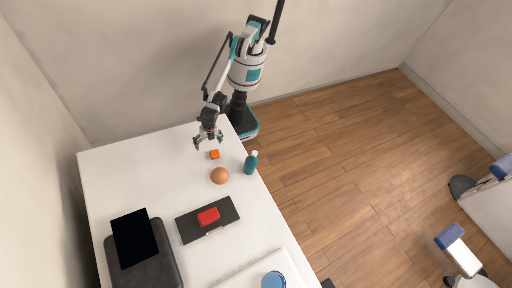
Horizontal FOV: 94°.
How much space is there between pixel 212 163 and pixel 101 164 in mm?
579

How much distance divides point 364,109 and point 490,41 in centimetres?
169.0

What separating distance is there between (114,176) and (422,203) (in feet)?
9.81

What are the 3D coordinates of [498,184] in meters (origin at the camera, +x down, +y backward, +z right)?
(0.400, -2.364, 2.393)

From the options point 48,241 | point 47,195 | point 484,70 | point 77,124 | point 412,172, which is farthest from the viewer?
point 484,70

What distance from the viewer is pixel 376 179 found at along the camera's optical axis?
8.926 ft

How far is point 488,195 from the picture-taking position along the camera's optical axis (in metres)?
2.46

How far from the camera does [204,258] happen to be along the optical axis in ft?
3.68

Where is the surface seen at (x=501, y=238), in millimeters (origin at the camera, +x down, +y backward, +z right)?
(975, -2471, 2532)

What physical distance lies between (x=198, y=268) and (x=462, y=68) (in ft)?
13.80

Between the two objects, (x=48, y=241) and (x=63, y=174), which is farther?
(x=63, y=174)

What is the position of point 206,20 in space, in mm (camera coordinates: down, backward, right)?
(-941, -1826, -377)

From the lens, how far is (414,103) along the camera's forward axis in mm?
3649

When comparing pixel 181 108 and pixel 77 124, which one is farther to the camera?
pixel 181 108

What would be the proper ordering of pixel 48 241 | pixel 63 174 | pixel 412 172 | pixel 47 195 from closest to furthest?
pixel 48 241
pixel 47 195
pixel 63 174
pixel 412 172

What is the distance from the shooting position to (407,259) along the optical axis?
2.28 metres

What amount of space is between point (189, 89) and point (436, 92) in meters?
3.71

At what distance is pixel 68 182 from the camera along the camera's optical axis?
1344 mm

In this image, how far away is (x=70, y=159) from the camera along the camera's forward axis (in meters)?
1.51

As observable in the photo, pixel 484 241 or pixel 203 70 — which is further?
pixel 484 241

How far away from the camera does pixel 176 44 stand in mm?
1868

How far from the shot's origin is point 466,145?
3352 mm

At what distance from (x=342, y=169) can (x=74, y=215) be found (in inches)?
94.98
